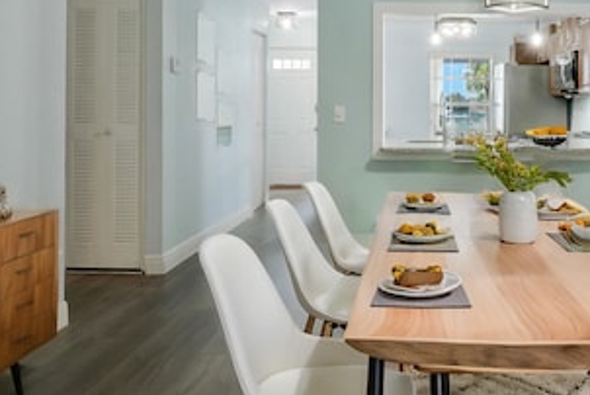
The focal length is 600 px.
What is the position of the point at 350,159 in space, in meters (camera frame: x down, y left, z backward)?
(-0.31, -0.46, -4.87)

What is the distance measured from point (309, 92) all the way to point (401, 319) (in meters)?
7.46

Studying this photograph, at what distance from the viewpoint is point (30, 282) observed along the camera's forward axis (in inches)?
112

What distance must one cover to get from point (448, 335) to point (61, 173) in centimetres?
289

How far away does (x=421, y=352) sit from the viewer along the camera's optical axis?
4.38 feet

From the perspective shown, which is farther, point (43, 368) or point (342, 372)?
point (43, 368)

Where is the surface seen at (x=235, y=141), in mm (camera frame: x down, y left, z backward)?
(-585, 564, -6340)

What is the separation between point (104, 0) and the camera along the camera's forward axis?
464cm

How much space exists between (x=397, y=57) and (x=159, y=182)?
4.38 meters

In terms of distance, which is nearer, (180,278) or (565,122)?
(180,278)

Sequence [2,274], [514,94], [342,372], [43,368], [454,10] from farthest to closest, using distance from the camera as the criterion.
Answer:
[514,94] > [454,10] > [43,368] > [2,274] > [342,372]

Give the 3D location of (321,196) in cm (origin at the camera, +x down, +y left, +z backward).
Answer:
(-1, -15, -324)

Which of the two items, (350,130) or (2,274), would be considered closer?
(2,274)

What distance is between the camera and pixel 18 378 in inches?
115

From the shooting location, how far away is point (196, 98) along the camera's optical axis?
5.14 m

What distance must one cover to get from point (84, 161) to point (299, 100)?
4.39 m

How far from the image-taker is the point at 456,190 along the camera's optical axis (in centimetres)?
479

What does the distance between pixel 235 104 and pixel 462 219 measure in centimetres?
392

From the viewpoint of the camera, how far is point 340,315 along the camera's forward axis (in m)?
2.40

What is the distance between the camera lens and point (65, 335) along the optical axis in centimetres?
373

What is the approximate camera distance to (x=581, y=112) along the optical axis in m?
5.44

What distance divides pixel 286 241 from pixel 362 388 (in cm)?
81

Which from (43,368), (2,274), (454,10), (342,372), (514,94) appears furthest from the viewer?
(514,94)
